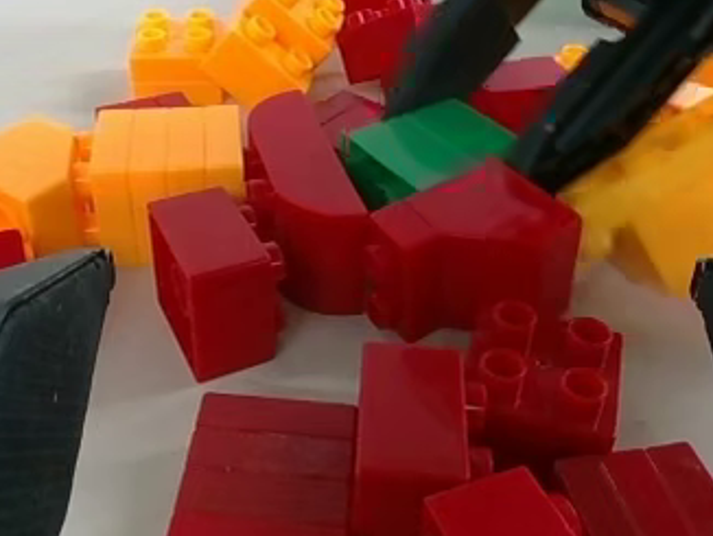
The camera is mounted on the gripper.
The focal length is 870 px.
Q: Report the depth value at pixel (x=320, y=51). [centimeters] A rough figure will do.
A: 29 cm.
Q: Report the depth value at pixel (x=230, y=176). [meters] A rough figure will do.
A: 0.22 m.
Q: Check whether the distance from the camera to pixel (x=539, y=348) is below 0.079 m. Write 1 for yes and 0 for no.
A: 0
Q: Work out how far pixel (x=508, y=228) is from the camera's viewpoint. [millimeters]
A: 194 mm.
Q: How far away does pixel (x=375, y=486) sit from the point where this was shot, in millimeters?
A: 146 mm.
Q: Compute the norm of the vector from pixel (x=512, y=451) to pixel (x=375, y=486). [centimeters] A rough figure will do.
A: 4 cm.
